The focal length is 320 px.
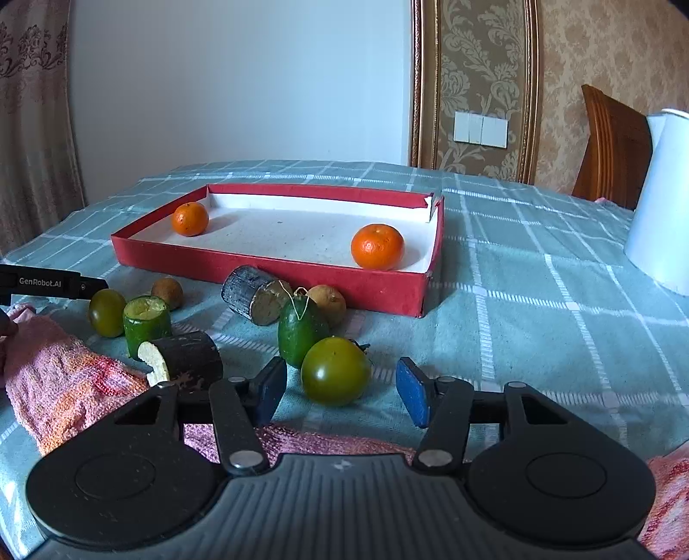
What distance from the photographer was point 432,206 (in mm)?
352

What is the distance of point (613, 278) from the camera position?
0.872 ft

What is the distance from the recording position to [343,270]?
0.688 feet

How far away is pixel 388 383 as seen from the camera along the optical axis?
0.558 feet

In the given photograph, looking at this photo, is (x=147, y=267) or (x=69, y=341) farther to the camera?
(x=147, y=267)

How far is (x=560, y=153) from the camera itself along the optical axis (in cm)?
85.0

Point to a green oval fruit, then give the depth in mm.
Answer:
(302, 330), 170 mm

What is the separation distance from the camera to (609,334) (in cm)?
19.2

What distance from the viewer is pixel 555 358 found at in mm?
178

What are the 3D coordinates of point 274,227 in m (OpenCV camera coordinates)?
(-0.075, -0.067, 0.352)

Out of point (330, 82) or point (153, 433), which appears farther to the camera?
point (330, 82)

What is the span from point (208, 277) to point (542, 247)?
35.9 cm

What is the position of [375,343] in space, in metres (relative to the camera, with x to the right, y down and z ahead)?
(0.022, 0.034, 0.199)

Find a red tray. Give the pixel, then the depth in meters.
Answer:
[388, 289], 0.211 meters

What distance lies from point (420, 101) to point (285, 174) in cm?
46.6

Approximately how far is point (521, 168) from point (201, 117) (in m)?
1.021

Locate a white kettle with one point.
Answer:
[663,207]

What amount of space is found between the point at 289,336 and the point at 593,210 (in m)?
0.664

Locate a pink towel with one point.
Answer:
(65, 379)

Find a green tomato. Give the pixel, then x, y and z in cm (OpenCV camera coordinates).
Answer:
[336,371], at (-0.2, 3.8, 14.5)

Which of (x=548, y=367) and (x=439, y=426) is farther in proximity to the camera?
(x=548, y=367)

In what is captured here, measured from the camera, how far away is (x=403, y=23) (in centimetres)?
70.4
